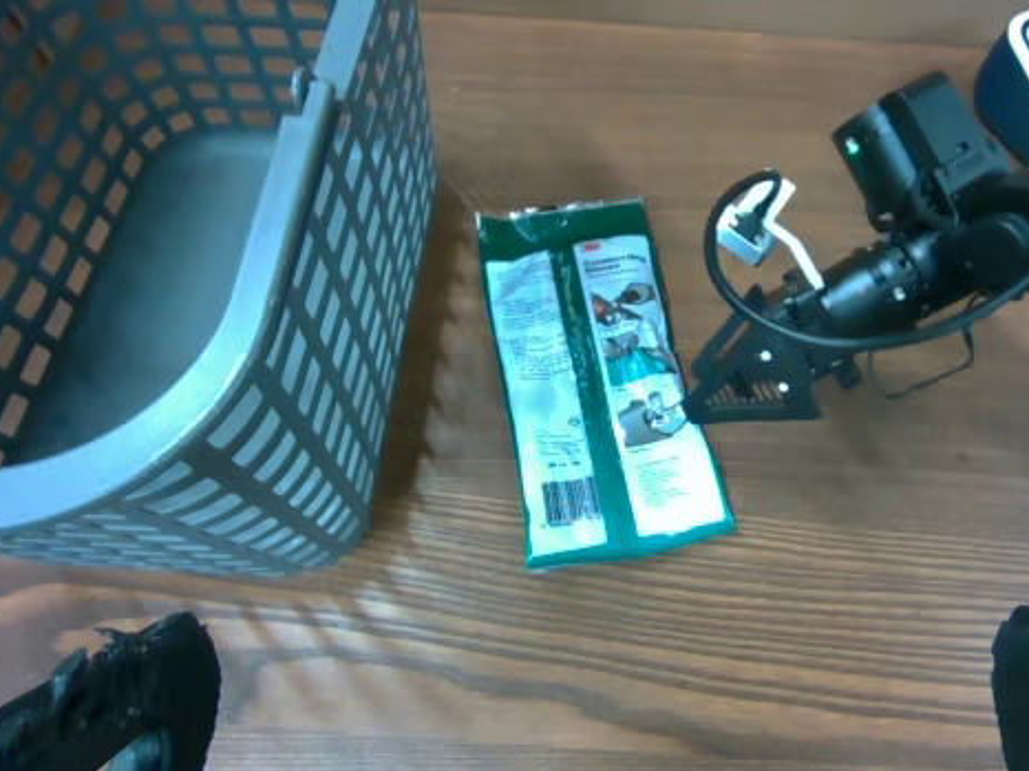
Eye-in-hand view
1. Hey, how wide's the packet located at (x=617, y=467)? Tell me briefly.
The packet located at (x=617, y=467) is approximately 12.3 centimetres in width.
2. Camera-to-packet located at (x=617, y=467) range? Use a full sentence.
The camera sees the packet located at (x=617, y=467) at a depth of 48.3 centimetres.
